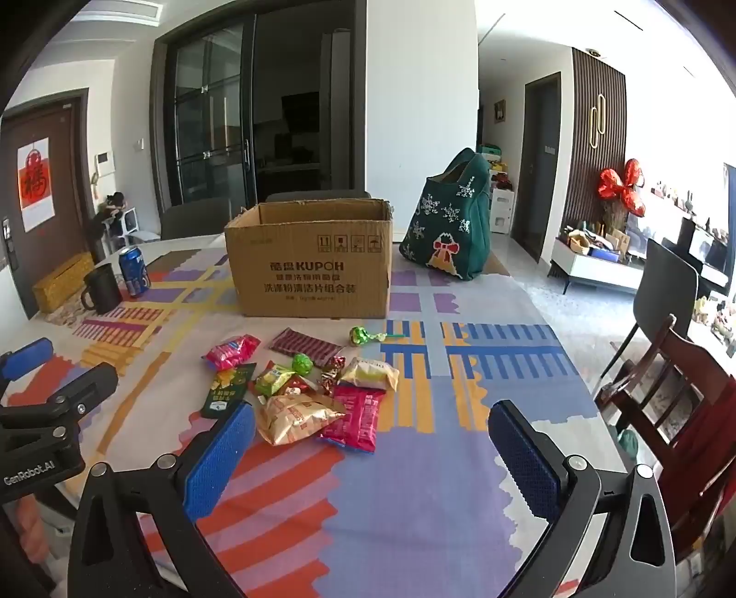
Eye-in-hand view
Estimate how far from the lens the spot at 411,204 is. 1.47 m
Estimate how far from the lens the spot at 501,170 is. 3.18 m
Estimate how far from the lens the spot at 484,463 is. 0.22 m
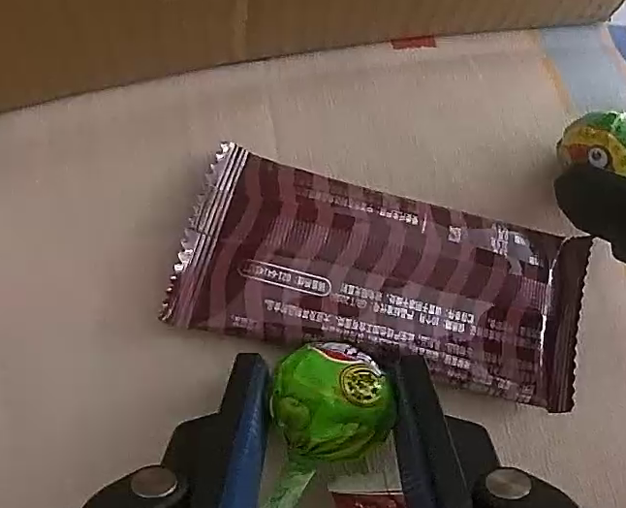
Estimate how far from the lens the spot at 472,195 is. 0.15 m
Estimate how far from the lens the spot at 210,8 is. 0.13 m
Estimate how far from the lens the spot at 104,323 is. 0.13 m
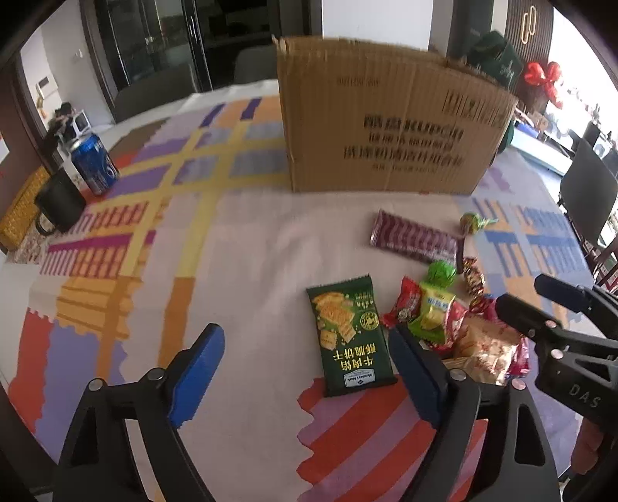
Estimate how far from the lens the spot at 338,80 is. 0.14 m
Estimate how far from the lens the spot at 262,408 is. 0.14 m
Estimate how far from the lens the spot at 397,137 is. 0.18 m
